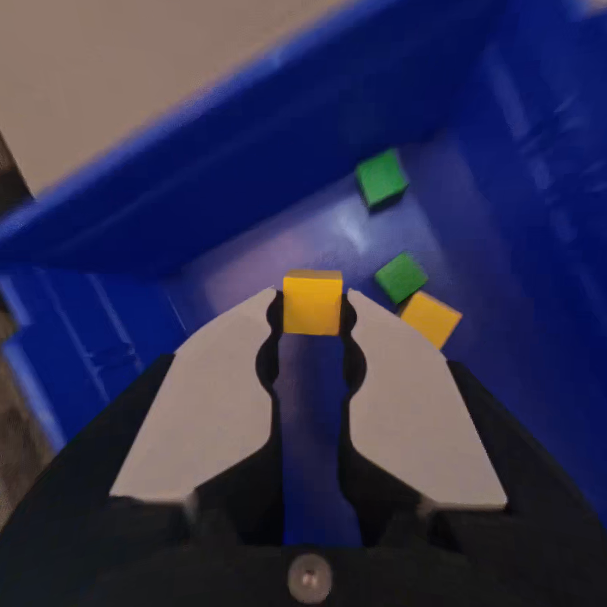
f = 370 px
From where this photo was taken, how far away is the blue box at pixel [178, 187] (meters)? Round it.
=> Around 0.15m
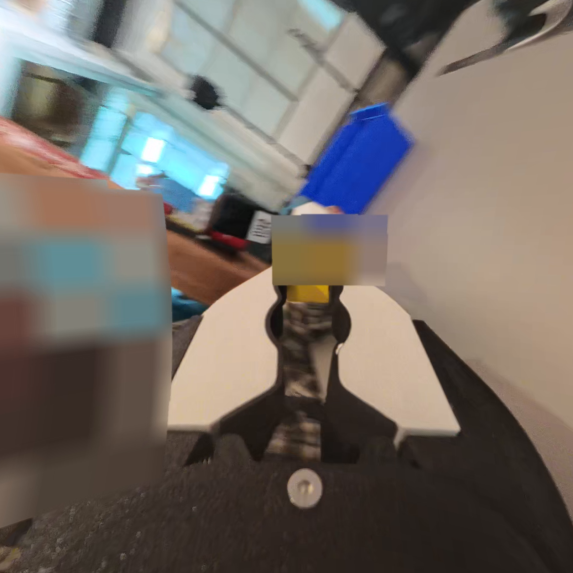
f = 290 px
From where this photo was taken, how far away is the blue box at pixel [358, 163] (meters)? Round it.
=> Around 0.57m
